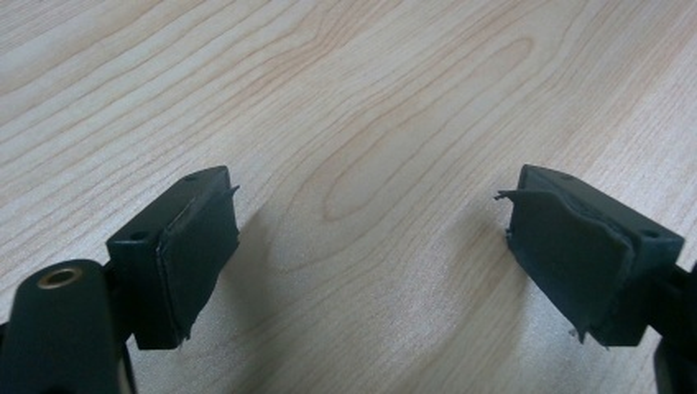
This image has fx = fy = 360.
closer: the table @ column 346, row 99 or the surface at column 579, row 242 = The surface at column 579, row 242.
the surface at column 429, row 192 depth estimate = 10.9 centimetres.
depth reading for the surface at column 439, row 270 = 10.0 centimetres.
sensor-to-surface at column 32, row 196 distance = 10.8 centimetres.
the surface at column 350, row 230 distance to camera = 10.5 centimetres.
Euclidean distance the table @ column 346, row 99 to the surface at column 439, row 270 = 6.5 centimetres.
